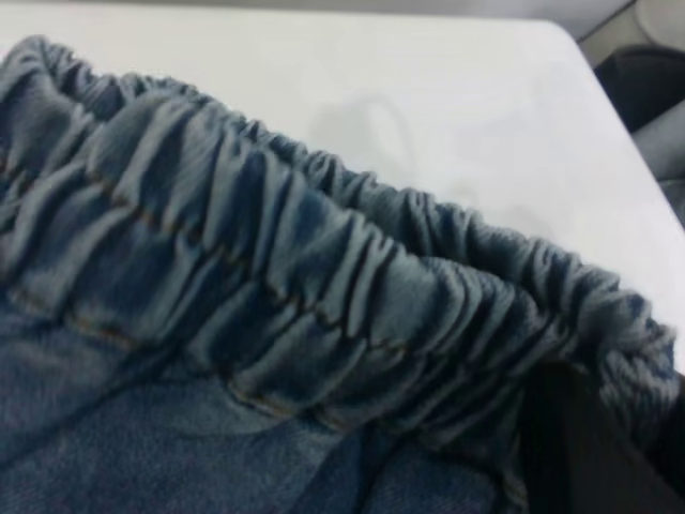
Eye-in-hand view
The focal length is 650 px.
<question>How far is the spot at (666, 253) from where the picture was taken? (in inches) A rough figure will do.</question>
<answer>16</answer>
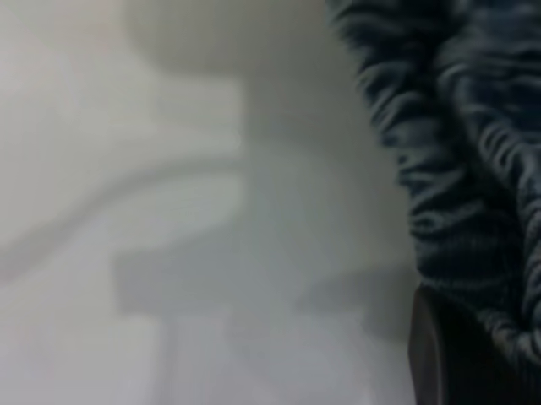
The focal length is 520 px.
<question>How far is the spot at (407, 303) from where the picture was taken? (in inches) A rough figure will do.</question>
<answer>6</answer>
